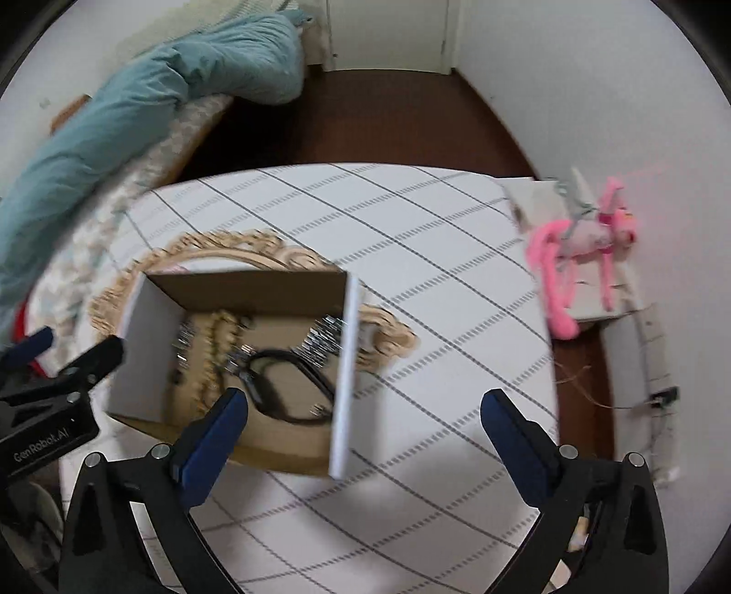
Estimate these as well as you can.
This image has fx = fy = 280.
[request] what depth is the spot at <267, 326> at
[reply] approx. 23.1 cm
[request] Let me know the depth of the pink plush toy at <580, 241>.
[reply] approx. 50.6 cm
[request] Is the spot at <442, 425> at a shallower depth than the spot at <331, 96>?
[reply] yep
[request] Find the depth of the spot at <312, 118>.
[reply] approx. 115.8 cm
[request] Does the spot at <351, 459> or the spot at <337, 352> sit farther from the camera?
[reply] the spot at <337, 352>
[request] Under 30 cm from the camera, the spot at <374, 437>?
[reply] yep
